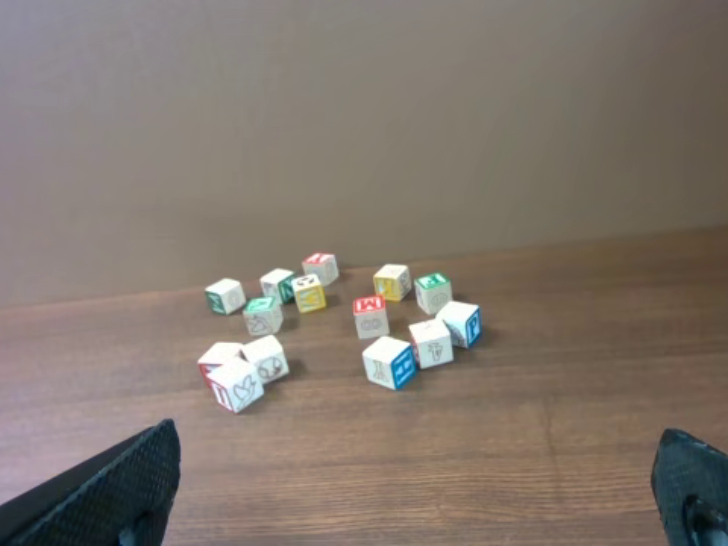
In which lateral direction, left or right, does the pale wooden football-marked cube located at x=389, y=355 sit relative to the gripper?
Options: right | left
-> left
How much farther forward along the approach axis is the pale wooden football-marked cube located at x=389, y=355 than the fingertips?
Options: 26.6 cm | 15.8 cm
-> 26.6 cm
